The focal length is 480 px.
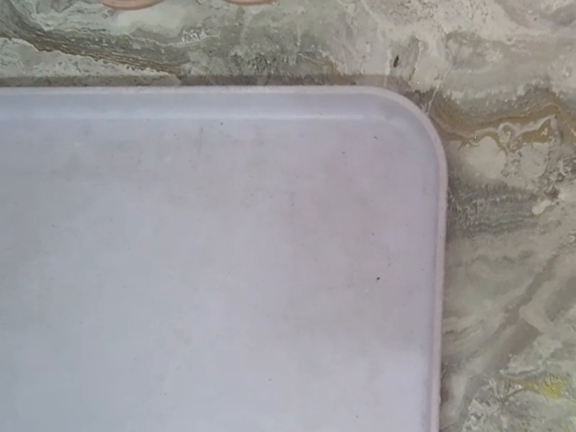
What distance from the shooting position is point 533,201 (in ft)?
0.571

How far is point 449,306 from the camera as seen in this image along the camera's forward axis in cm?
18.3

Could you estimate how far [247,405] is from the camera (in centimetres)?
20.9

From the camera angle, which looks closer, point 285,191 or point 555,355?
point 555,355

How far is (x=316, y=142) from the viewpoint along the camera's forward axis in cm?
21.0

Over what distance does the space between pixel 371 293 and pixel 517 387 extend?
68mm

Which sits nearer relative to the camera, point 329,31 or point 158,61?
point 329,31

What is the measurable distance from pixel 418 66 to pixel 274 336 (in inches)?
4.84

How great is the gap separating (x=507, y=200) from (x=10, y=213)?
0.742 feet

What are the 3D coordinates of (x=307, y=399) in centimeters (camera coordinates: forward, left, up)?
(19.9, -0.9, -7.1)

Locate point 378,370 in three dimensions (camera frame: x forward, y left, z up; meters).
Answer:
(0.188, -0.037, -0.058)

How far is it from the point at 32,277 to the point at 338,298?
0.144 meters

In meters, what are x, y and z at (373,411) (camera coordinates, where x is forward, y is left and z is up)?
(0.187, -0.034, -0.074)

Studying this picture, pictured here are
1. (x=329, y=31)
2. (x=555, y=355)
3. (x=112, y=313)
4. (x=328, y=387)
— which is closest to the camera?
(x=555, y=355)

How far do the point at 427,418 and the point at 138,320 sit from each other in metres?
0.132

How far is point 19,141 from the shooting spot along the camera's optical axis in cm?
26.8

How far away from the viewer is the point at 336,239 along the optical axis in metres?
0.202

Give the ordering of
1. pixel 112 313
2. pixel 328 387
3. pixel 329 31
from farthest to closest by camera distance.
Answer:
1. pixel 112 313
2. pixel 329 31
3. pixel 328 387

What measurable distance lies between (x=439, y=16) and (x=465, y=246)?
93 millimetres

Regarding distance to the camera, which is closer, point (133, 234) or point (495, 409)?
point (495, 409)

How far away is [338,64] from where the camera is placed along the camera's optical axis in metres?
0.214

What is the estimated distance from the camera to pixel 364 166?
201mm

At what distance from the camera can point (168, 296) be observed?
0.229 meters
